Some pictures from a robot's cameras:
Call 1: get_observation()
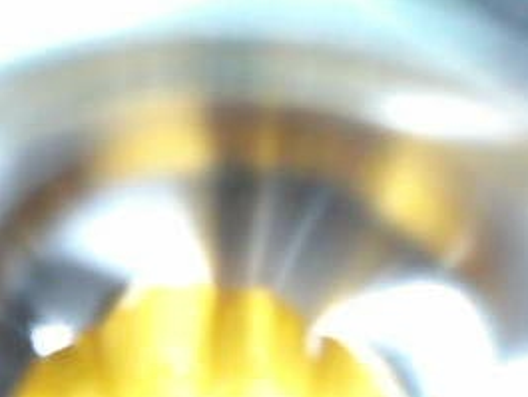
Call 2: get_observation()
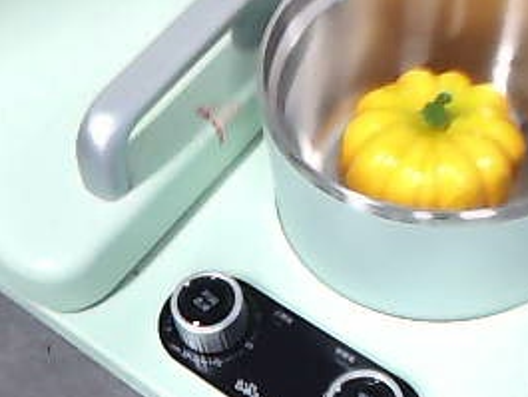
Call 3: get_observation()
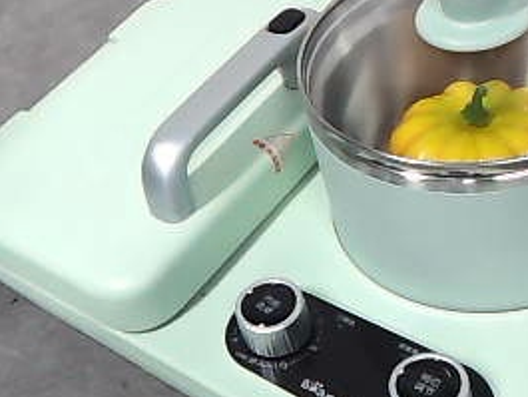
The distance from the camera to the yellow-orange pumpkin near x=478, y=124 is 42.0 cm.
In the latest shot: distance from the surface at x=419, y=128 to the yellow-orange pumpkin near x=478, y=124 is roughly 2.7 cm
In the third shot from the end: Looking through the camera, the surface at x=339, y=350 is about 15.6 cm away.
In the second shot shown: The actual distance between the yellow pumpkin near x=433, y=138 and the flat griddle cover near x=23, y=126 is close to 20.1 cm.
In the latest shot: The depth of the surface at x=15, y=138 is 52.9 cm.
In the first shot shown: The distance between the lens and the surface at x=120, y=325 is 15.3 cm.
